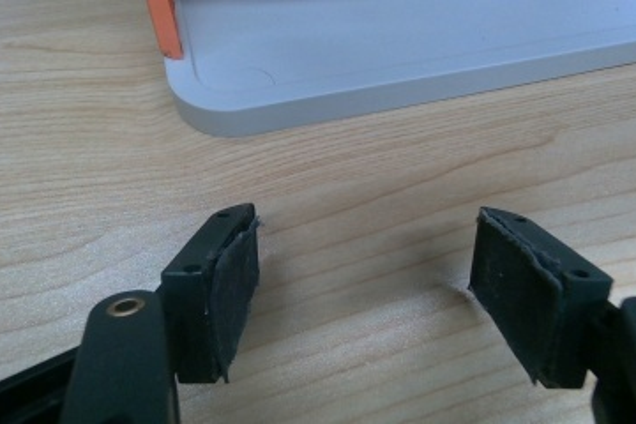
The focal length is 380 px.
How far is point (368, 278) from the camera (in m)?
0.11
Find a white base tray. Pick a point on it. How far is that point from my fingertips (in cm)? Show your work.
Where the fingertips would meet: at (361, 237), depth ≈ 11.4 cm
White base tray: at (294, 62), depth ≈ 14.1 cm
Ahead = object depth - fingertip depth = 14.1 - 11.4 = 2.7 cm
Right of the fingertips ≈ -2.2 cm
Down from the fingertips ≈ -6.3 cm
Distance = √(ahead² + right² + down²) = √(2.7² + (-2.2)² + (-6.3)²) = 7.2 cm
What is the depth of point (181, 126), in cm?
13.4
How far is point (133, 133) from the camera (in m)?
0.13
